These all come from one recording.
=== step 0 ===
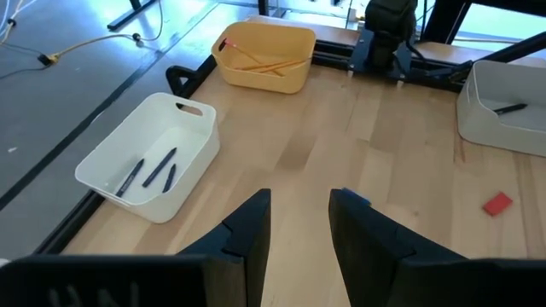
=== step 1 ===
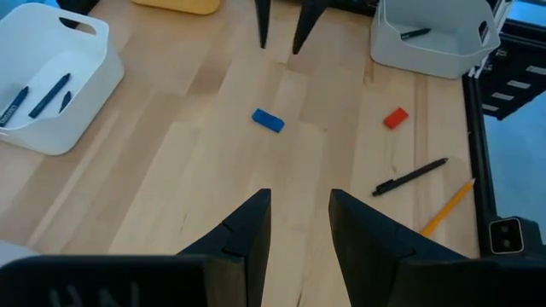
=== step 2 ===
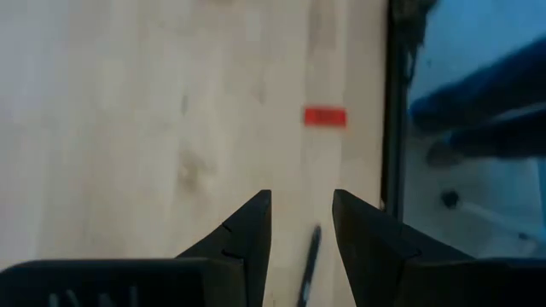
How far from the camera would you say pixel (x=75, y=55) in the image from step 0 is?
Estimated at 2209 millimeters.

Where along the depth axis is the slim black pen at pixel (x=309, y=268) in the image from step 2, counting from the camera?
The slim black pen at pixel (x=309, y=268) in the image from step 2 sits about 311 millimeters away.

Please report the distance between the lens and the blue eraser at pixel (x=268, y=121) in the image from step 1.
Close to 433 millimeters.

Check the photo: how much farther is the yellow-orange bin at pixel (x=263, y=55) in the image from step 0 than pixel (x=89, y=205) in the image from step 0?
By about 231 millimeters.

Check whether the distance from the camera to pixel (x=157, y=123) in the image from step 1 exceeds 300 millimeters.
yes

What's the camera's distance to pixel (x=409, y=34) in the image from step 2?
317 millimeters, roughly.

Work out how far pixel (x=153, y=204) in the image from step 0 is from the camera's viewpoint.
Roughly 375 millimeters from the viewpoint.

